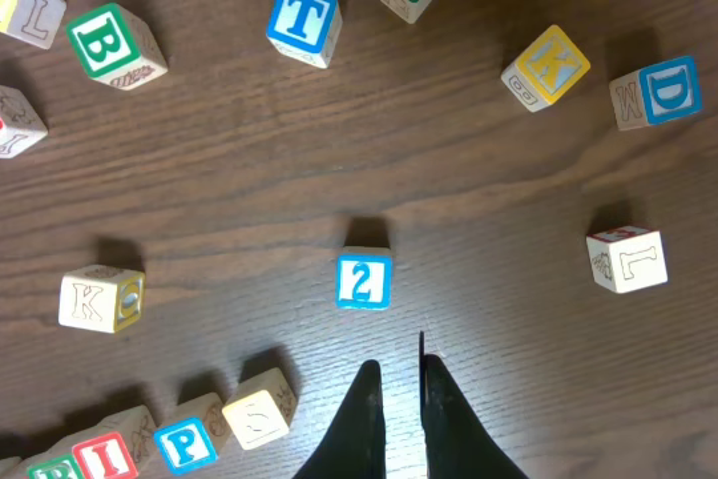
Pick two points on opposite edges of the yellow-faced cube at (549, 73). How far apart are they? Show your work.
Physical size ≈ 2.9 cm
Opposite edges: (527, 50), (565, 91)
Apparent size = √((565 − 527)² + (91 − 50)²) = 56 px
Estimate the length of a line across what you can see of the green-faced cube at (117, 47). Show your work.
Physical size ≈ 3.9 cm
Opposite edges: (82, 65), (149, 32)
Apparent size = √((149 − 82)² + (65 − 32)²) = 75 px
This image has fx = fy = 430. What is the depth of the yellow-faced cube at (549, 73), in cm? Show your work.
Depth = focal length × physical size ÷ apparent size = 430 × 2.9 ÷ 56 = 22.3 cm
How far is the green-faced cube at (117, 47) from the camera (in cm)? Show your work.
Depth = focal length × physical size ÷ apparent size = 430 × 3.9 ÷ 75 = 22.4 cm
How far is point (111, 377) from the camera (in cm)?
27.4
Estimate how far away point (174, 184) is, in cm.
25.8
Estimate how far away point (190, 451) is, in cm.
25.0
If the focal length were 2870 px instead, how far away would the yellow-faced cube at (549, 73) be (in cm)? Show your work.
Depth = focal length × physical size ÷ apparent size = 2870 × 2.9 ÷ 56 = 148.6 cm
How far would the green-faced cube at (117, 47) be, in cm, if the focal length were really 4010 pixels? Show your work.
Depth = focal length × physical size ÷ apparent size = 4010 × 3.9 ÷ 75 = 208.5 cm
